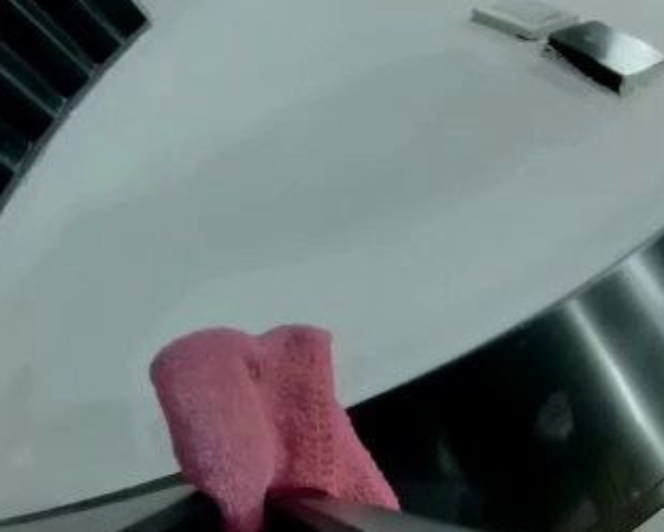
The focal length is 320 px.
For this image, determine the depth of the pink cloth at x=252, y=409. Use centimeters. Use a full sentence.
The distance between the lens and the pink cloth at x=252, y=409 is 9.5 cm.

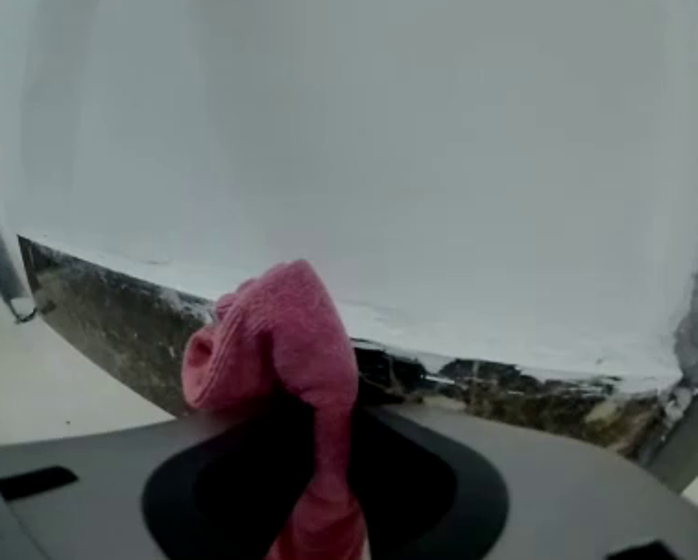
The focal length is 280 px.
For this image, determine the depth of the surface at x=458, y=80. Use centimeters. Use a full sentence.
The distance between the lens and the surface at x=458, y=80 is 8.8 cm.

